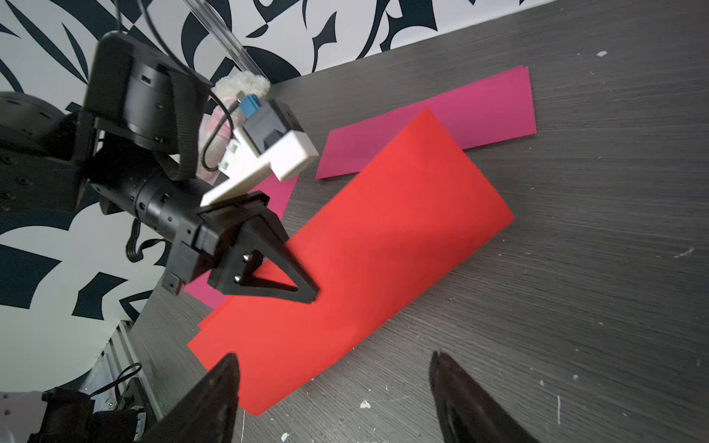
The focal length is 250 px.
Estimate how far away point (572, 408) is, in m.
0.174
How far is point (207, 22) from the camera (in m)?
0.630
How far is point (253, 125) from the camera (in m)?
0.167
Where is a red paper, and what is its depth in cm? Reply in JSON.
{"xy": [419, 209], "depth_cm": 18.2}
